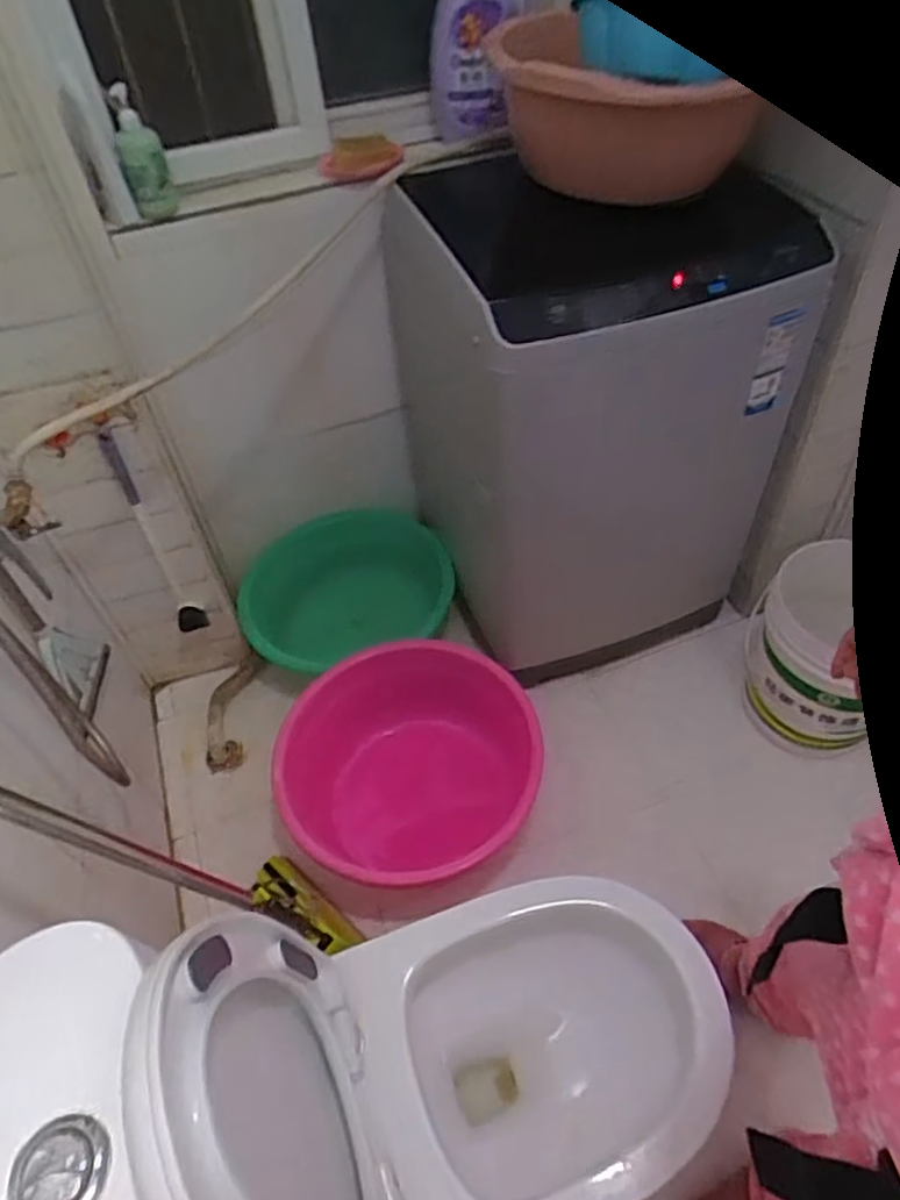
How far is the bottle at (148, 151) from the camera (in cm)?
118.9
